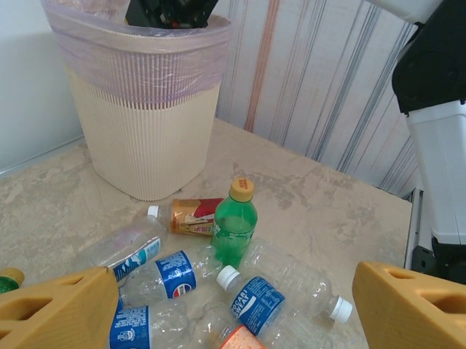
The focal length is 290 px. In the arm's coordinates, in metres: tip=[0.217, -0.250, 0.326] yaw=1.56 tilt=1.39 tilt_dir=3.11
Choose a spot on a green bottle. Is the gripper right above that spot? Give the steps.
Green bottle: at (234, 229)
Where the gripper would land: below the picture
Error right in the picture ≈ 0.031 m
Error up in the picture ≈ 0.211 m
Picture right, in the arm's axes = (cos(yaw), sin(yaw)) = (cos(1.56), sin(1.56)) = (0.011, 1.000)
Picture up, in the arm's axes = (-sin(yaw), cos(yaw)) = (-1.000, 0.011)
Move = error right × picture right + error up × picture up = 0.031 × (0.011, 1.000) + 0.211 × (-1.000, 0.011) = (-0.211, 0.033) m
New position = tip + move = (0.217, -0.250) + (-0.211, 0.033) = (0.006, -0.217) m
Distance to move = √((-0.211)² + 0.033²) = 0.214 m
Lined up (within 0.02 m)? 0.214 ≥ 0.02, so no
